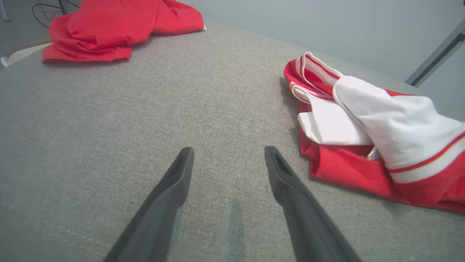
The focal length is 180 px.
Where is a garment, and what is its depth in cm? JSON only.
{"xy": [96, 33], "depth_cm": 20.6}
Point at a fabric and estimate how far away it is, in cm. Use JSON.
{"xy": [100, 119], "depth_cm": 16.1}
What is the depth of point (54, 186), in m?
0.128
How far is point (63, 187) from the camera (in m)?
0.129
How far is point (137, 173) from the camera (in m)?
0.141
